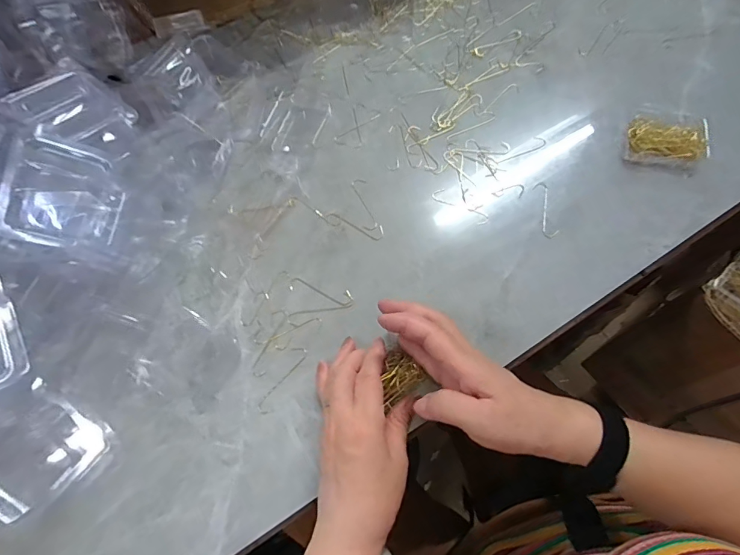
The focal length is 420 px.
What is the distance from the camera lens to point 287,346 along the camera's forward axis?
0.398 m

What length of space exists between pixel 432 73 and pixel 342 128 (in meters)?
0.133

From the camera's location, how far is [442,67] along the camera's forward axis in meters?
0.510

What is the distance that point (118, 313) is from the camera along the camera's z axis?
1.448ft

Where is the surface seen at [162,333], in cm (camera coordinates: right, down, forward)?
(-19.6, 5.4, 42.7)

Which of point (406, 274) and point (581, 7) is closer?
point (406, 274)

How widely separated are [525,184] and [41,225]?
0.474m

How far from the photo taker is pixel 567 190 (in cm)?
41.6

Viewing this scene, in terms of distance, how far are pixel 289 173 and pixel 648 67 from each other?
17.25 inches

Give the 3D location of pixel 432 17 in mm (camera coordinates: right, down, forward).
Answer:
(82, -339, 545)

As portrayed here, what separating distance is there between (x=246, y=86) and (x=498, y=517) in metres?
0.558

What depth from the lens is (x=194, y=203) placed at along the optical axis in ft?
1.561

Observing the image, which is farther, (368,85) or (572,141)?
(368,85)

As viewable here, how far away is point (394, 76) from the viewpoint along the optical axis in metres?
0.515

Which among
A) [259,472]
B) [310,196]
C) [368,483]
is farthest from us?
[310,196]

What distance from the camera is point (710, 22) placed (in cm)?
48.5

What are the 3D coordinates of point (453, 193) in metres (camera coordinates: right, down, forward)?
(0.087, -0.087, 0.432)

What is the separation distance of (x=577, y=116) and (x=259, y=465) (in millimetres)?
469

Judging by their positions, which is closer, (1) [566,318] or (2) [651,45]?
(1) [566,318]

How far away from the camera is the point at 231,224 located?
0.458 meters

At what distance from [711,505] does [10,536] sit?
535mm

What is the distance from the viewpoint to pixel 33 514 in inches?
14.61

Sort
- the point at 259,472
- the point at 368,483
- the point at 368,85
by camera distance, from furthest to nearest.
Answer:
the point at 368,85 → the point at 259,472 → the point at 368,483
